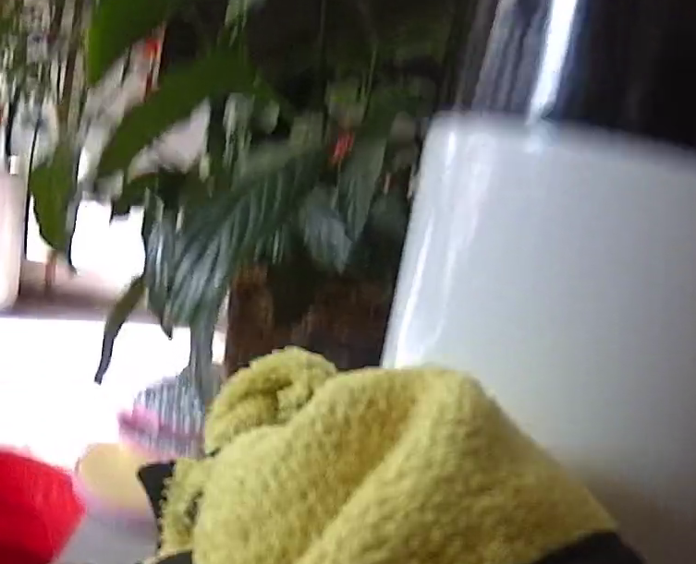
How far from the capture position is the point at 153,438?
42.4 centimetres

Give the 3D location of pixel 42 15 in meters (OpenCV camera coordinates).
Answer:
(-1.044, -0.966, 2.127)

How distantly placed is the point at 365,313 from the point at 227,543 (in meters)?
0.453

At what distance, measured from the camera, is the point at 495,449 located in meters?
0.083

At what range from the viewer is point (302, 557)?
0.255 feet

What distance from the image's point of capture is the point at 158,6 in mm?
497

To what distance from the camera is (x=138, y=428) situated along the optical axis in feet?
1.435

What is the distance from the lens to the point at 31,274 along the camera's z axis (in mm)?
2486

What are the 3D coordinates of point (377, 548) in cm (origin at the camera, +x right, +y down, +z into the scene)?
(0.4, 3.0, 7.4)

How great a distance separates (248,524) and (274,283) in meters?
0.429

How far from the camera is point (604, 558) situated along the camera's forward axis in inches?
2.96

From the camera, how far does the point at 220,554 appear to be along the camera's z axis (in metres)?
0.082

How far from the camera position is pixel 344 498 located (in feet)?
0.268

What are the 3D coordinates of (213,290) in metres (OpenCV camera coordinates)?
(-0.077, 0.004, 0.391)
